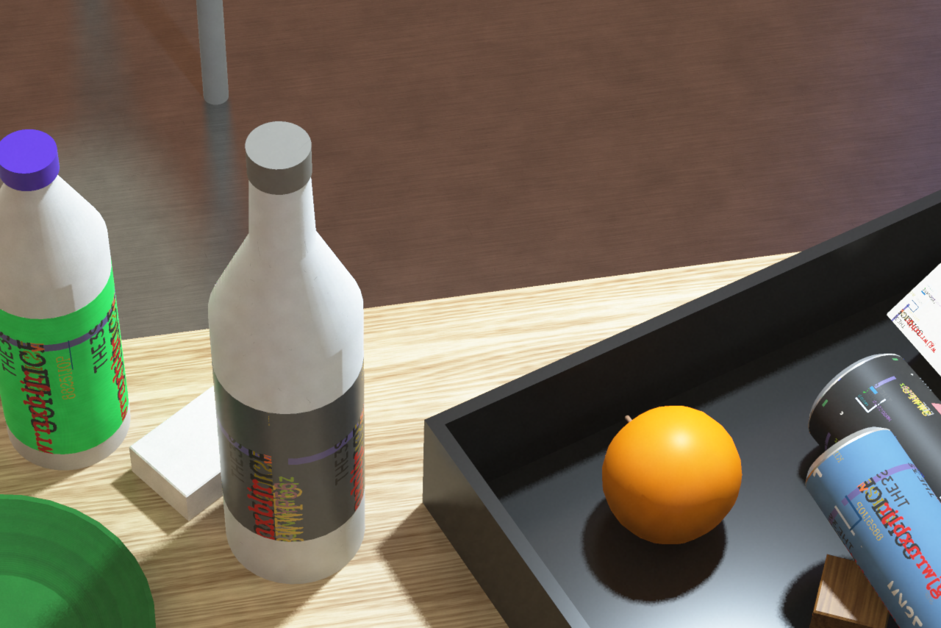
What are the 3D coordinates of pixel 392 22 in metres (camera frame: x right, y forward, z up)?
(-0.089, 2.868, 0.333)

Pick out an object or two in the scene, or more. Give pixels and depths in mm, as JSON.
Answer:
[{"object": "bottle", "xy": [288, 377], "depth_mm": 1209}]

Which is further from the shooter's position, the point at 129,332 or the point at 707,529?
the point at 129,332

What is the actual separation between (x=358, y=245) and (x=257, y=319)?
146.0cm

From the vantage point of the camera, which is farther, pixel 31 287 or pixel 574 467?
pixel 574 467

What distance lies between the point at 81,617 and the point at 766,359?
0.419 metres

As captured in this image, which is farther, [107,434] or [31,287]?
[107,434]

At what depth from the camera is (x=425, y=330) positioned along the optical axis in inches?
57.51

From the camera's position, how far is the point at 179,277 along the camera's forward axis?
261.6 cm

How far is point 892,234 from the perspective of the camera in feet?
4.699

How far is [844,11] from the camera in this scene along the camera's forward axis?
9.516 feet

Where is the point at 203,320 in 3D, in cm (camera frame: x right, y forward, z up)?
(-27.5, 258.0, -0.6)

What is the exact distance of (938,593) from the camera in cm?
125.2

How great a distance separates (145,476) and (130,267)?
4.148ft

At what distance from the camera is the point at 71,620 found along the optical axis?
1323 mm

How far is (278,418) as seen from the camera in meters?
1.234

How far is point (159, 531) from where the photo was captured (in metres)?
1.366

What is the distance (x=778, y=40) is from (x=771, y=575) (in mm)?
1591
